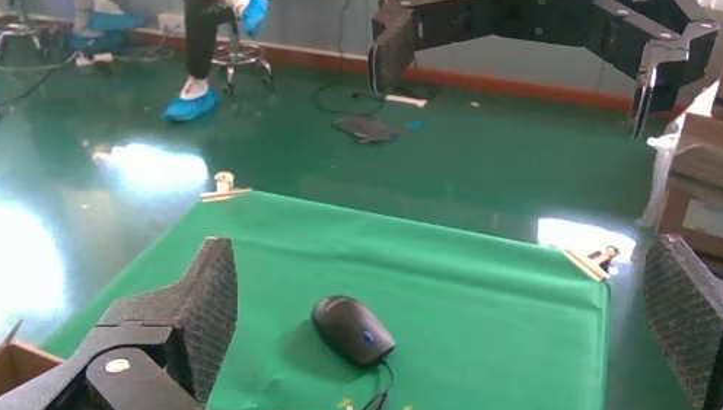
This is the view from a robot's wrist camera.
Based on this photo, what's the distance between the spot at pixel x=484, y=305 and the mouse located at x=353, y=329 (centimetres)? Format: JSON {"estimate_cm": 18}
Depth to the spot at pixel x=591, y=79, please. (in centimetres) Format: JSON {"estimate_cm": 298}
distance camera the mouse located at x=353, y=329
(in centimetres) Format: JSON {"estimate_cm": 68}
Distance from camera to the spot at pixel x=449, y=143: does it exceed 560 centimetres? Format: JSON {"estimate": false}
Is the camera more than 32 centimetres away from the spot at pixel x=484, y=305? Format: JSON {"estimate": true}
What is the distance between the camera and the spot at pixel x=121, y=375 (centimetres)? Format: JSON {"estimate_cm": 10}
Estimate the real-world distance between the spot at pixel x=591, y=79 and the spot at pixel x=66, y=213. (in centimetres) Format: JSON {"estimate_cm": 233}
